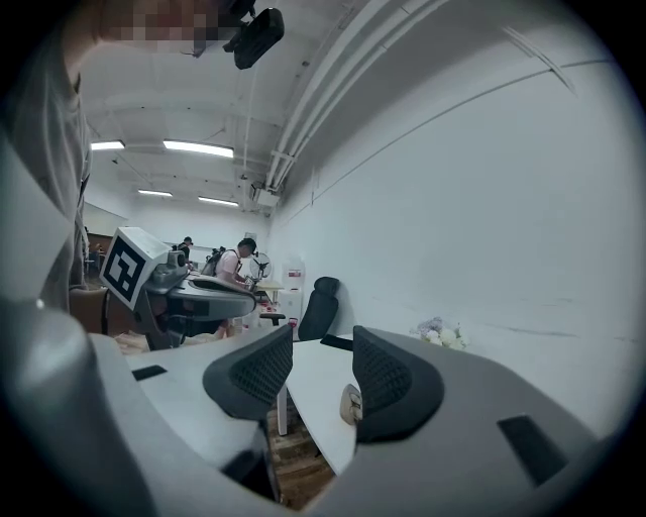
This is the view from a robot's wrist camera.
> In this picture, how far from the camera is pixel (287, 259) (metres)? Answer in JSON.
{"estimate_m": 2.043}
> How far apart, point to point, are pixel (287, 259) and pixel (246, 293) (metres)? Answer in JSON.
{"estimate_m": 1.900}
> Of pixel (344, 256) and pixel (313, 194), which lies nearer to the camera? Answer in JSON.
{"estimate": "pixel (344, 256)"}
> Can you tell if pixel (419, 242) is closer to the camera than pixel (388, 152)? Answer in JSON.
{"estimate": true}
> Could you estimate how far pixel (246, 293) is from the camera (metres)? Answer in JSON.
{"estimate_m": 0.186}
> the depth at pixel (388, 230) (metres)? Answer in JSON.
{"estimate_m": 0.882}
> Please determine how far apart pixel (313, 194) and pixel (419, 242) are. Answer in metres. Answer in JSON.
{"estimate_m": 1.695}
